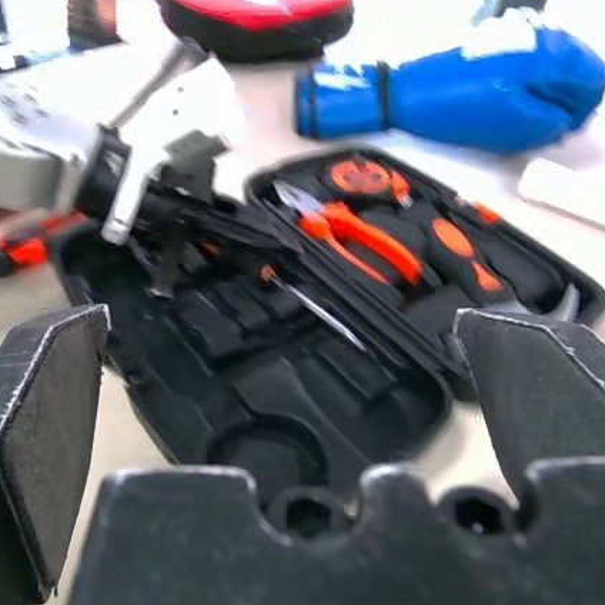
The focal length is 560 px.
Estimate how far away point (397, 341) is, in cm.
30.5
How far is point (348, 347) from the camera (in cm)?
31.0
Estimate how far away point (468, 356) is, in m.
0.097
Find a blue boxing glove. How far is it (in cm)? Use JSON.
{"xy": [507, 92], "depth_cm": 43.1}
